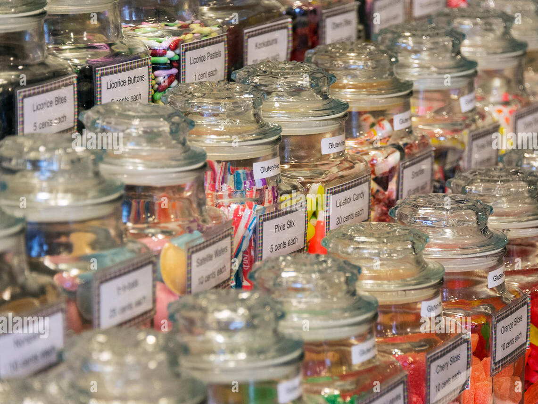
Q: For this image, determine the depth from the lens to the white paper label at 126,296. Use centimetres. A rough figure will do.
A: Approximately 116cm.
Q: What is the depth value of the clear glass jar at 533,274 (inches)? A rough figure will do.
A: Approximately 58in.
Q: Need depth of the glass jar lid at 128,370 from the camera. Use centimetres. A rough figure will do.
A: Approximately 105cm.
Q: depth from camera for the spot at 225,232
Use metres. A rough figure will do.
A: Approximately 1.27m.
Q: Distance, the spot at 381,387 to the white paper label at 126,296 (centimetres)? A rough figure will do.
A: Approximately 22cm.
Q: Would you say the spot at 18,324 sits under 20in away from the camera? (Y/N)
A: N.
